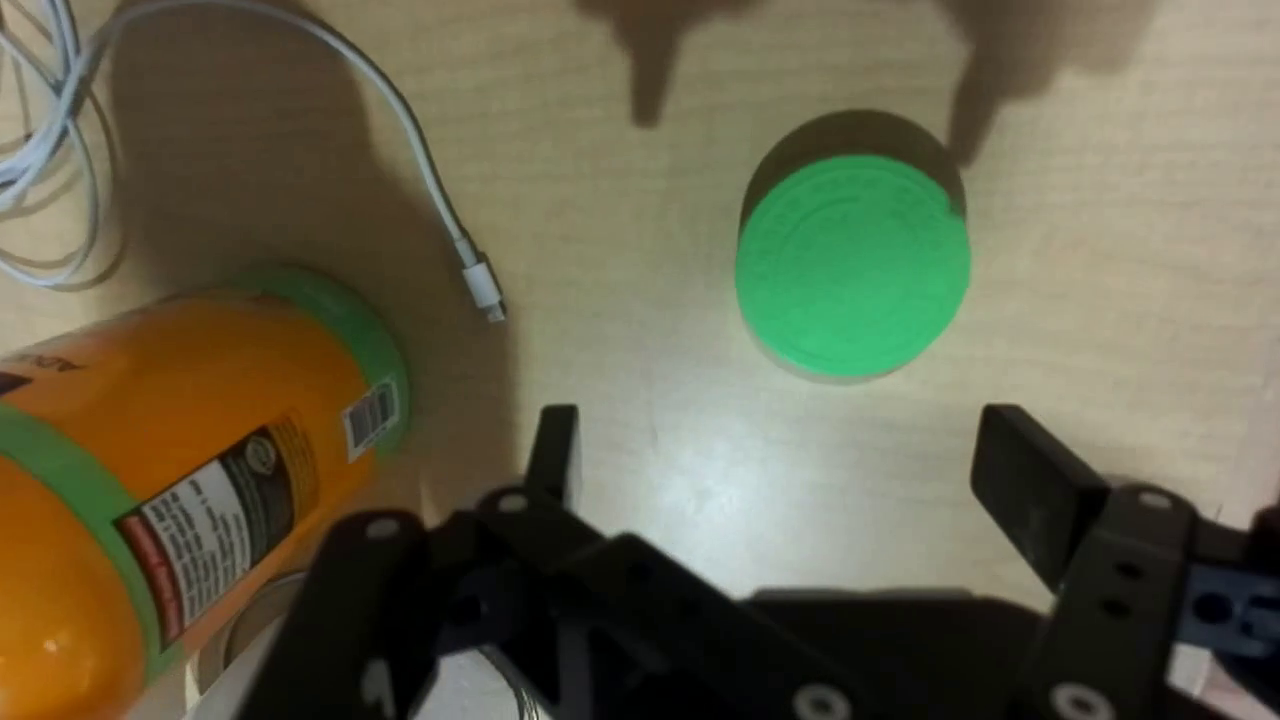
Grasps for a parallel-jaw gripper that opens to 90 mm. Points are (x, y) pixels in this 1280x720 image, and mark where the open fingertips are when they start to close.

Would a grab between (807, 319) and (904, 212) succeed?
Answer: No

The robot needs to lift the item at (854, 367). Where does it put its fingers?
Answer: [[721, 322], [982, 196]]

